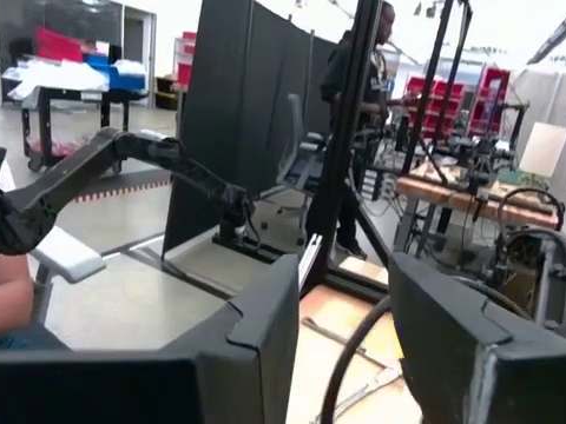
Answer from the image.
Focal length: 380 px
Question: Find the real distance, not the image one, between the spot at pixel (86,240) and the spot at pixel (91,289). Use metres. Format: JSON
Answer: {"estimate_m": 0.61}

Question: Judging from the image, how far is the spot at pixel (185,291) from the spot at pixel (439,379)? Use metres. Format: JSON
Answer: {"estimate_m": 2.34}

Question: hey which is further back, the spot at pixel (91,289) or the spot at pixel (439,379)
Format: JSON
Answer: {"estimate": "spot at pixel (91,289)"}

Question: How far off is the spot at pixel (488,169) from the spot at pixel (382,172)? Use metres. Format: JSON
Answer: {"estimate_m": 0.60}

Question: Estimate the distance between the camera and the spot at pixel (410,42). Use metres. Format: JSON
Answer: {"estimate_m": 4.66}

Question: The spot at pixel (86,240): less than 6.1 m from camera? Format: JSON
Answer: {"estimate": true}

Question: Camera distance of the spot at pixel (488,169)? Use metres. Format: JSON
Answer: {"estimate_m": 2.10}

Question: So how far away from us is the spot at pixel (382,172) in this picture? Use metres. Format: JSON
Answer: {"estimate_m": 2.20}

